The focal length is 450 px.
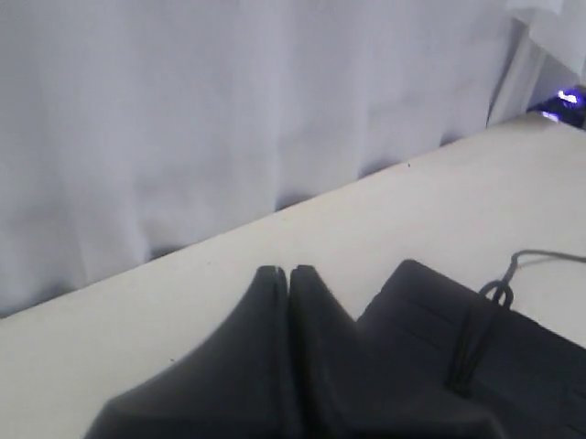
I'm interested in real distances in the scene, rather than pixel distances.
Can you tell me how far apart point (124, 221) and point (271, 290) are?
483 mm

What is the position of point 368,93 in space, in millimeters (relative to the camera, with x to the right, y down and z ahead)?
(116, -159, 680)

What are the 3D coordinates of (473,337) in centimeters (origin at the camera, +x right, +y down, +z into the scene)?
(18.5, 14.0, 46.1)

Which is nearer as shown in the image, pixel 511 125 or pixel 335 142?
pixel 335 142

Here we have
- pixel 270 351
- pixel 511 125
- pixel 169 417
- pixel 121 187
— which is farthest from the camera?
pixel 511 125

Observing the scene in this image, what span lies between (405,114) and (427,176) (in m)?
0.150

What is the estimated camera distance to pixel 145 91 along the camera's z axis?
0.471 meters

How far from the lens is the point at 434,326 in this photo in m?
0.469

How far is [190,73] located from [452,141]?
614mm

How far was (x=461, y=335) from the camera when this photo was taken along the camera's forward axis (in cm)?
46.2

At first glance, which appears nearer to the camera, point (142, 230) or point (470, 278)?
point (142, 230)

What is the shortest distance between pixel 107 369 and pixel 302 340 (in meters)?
0.476

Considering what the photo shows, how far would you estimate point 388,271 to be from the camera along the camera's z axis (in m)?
0.631

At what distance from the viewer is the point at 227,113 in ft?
1.795

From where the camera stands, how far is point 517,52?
0.872 m

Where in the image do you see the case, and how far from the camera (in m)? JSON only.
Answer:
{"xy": [522, 367], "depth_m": 0.435}

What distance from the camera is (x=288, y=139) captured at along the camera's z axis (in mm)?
632

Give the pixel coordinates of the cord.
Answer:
(469, 332)

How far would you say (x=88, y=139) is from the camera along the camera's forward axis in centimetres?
46.2
